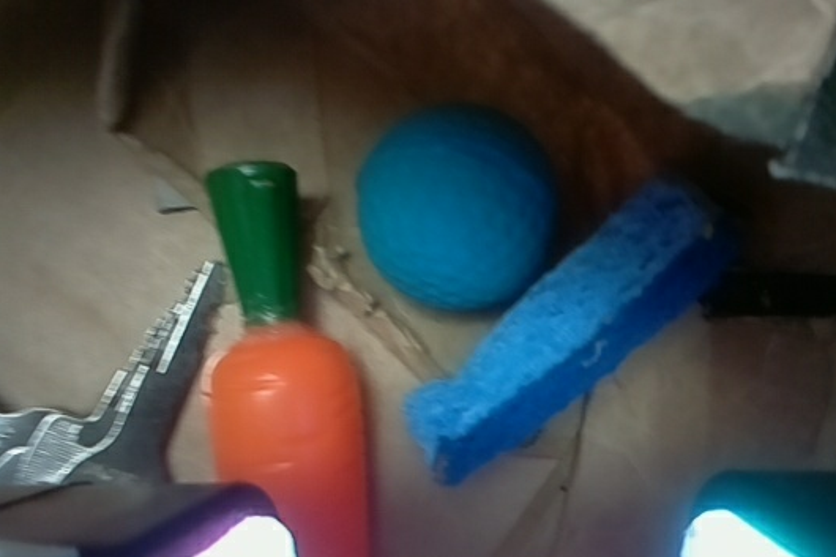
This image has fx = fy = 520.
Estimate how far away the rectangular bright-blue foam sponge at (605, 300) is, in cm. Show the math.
True size ≈ 7.0 cm
Opposite edges: (428, 459), (711, 207)
Apparent size = √((711 − 428)² + (459 − 207)²) = 379 px
Depth = focal length × true size / apparent size = 520 × 7.0 / 379 = 9.6 cm
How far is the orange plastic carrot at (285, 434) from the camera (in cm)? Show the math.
True size ≈ 2.9 cm
Opposite edges: (212, 440), (363, 429)
Apparent size = √((363 − 212)² + (440 − 429)²) = 151 px
Depth = focal length × true size / apparent size = 520 × 2.9 / 151 = 10.0 cm
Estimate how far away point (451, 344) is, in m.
0.13
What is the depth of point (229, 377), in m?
0.10
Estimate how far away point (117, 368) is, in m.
0.11
